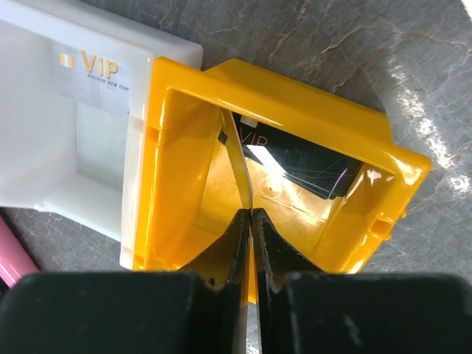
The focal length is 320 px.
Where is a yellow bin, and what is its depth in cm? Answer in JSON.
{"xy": [365, 209], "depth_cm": 15.4}
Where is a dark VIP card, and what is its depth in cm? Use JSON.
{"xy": [319, 169], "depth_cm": 20.1}
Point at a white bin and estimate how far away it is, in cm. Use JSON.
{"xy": [50, 59], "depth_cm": 20.7}
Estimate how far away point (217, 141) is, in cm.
22.3
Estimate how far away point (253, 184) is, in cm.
23.0
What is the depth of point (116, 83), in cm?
20.4
